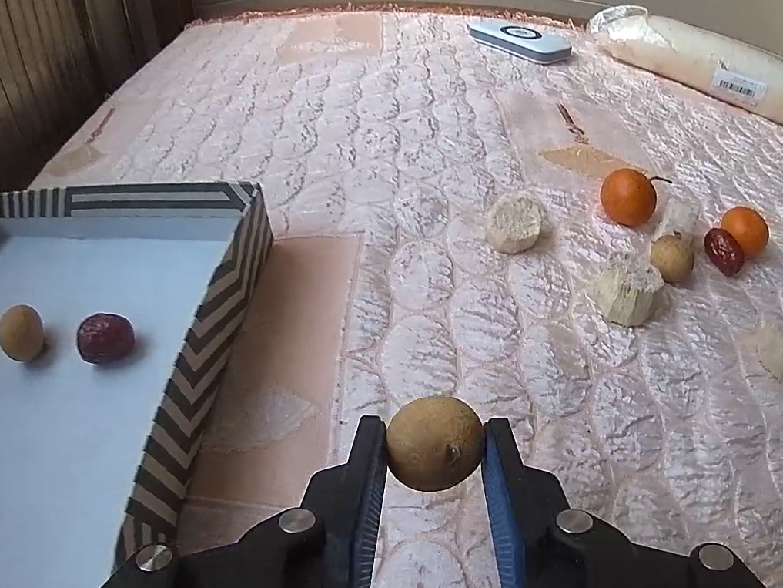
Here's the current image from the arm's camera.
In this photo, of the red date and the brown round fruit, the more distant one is the red date.
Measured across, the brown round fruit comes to 2.3 cm.
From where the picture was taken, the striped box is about 15.9 cm away.
